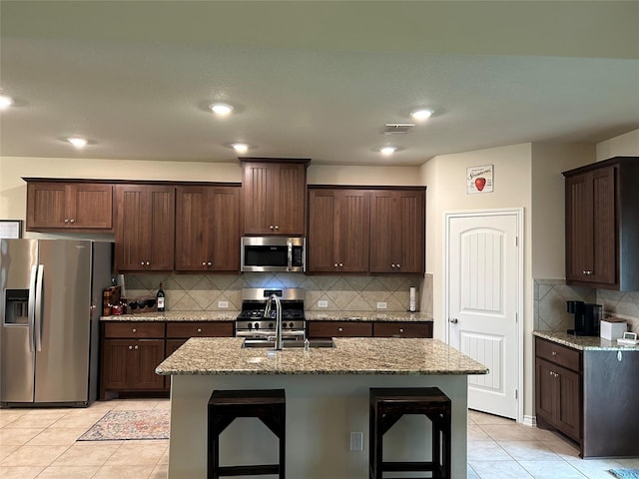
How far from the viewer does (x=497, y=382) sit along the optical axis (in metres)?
4.18

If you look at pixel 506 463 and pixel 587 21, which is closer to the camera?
pixel 587 21

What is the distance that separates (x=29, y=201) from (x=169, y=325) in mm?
2097

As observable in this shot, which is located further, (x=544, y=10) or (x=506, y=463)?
(x=506, y=463)

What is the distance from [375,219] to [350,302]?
107cm

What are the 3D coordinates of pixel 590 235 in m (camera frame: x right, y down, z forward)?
(2.31, -0.04, 3.67)

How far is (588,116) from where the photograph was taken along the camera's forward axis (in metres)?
3.29

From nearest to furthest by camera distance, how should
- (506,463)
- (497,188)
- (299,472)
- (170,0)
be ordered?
(170,0), (299,472), (506,463), (497,188)

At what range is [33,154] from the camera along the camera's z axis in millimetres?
4789

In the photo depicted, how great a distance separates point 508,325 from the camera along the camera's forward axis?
412cm

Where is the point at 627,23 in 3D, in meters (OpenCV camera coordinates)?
(1.70, -1.19, 2.38)

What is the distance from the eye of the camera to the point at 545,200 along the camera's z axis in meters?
4.04

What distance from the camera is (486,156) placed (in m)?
4.30

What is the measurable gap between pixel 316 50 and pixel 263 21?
0.31 metres

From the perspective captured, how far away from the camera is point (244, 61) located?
7.95 feet

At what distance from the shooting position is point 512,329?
4.09 meters

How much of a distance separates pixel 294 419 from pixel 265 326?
198cm

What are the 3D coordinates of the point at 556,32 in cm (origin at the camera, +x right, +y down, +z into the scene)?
(130, -113, 236)

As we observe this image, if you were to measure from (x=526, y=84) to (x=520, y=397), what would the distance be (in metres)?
2.84

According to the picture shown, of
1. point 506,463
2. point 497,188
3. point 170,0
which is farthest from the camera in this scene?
point 497,188

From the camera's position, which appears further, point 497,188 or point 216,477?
point 497,188

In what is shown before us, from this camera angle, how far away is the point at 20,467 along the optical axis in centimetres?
310

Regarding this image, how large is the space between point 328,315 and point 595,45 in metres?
3.38
